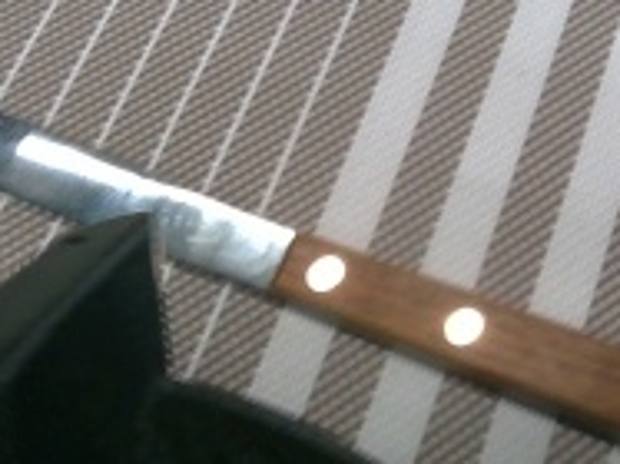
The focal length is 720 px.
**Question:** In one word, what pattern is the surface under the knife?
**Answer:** Striped

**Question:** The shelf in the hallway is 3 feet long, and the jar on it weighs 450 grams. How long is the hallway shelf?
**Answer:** 3 feet

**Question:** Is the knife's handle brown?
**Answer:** Yes, the knife's handle is brown.

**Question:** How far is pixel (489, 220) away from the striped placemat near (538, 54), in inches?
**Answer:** 1.6 inches.

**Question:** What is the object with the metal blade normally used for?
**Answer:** Cutting food

